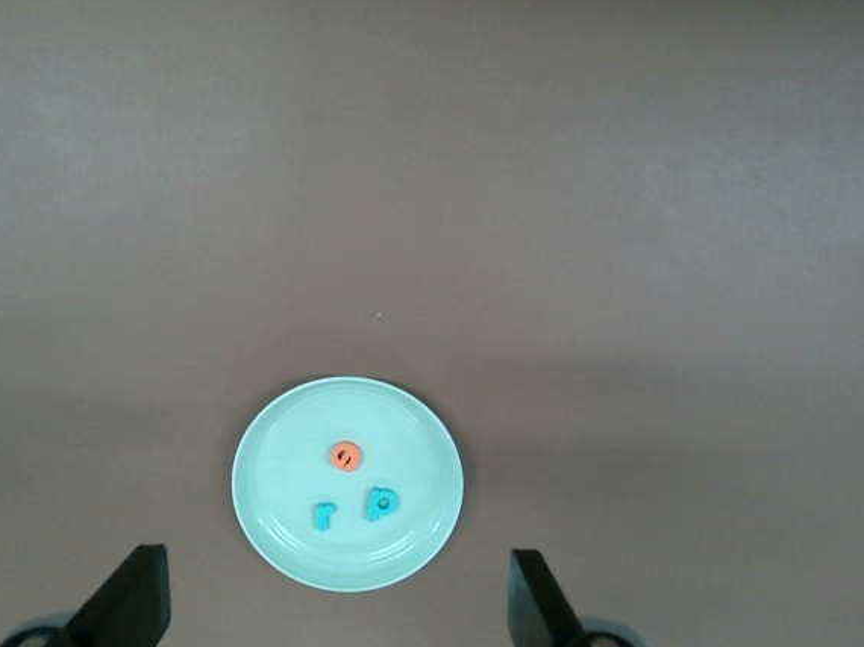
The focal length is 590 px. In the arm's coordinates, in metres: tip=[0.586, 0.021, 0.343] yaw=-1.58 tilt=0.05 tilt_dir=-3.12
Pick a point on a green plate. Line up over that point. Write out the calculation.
Green plate: at (282, 497)
Spot straight below the gripper: (365, 351)
Offset right in the image ≈ -0.076 m
Offset up in the image ≈ -0.132 m
Image right, in the arm's axes = (cos(yaw), sin(yaw)) = (cos(-1.58), sin(-1.58)) = (-0.009, -1.000)
Image up, in the arm's axes = (-sin(yaw), cos(yaw)) = (1.000, -0.009)
Move = offset right × image right + offset up × image up = -0.076 × (-0.009, -1.000) + (-0.132) × (1.000, -0.009) = (-0.131, 0.077) m
Goal = tip + move = (0.586, 0.021) + (-0.131, 0.077) = (0.455, 0.098) m
Length of the move = √((-0.131)² + 0.077²) = 0.152 m
Lined up before moving (within 0.02 m)? 0.152 ≥ 0.02, so no
